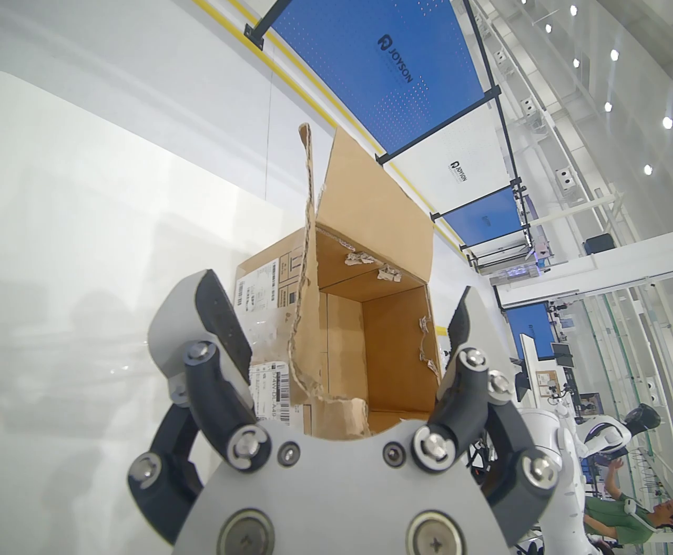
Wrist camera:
### closest to cam between the surface at column 568, row 185 and the box located at column 394, row 336? Reply in plain English.
the box located at column 394, row 336

### Answer this for the image: the surface at column 452, row 483 closer to the camera than the surface at column 553, row 37? Answer yes or no.
yes

### What's the camera depth reading for the surface at column 261, row 83? Reply in plain English.
Maybe 1.50 meters.

### Compared with the surface at column 162, row 184, is the surface at column 526, row 250 farther from the camera? Answer yes or no.
yes

### What is the true 3D distance from the box located at column 394, row 336 to the surface at column 261, row 83? Reply in plain English.
About 1.77 meters, straight-line.

### What distance is there between the surface at column 162, row 184 and the surface at column 452, row 483? Reply in plain English.
Best guess: 0.39 meters.

### Check whether the distance from the camera to the surface at column 205, row 33 is below 2 meters. Answer yes or no.
yes

### Q: distance between the surface at column 568, row 185 and the surface at column 526, row 250? Reply in plain English.
The distance is about 1.70 meters.

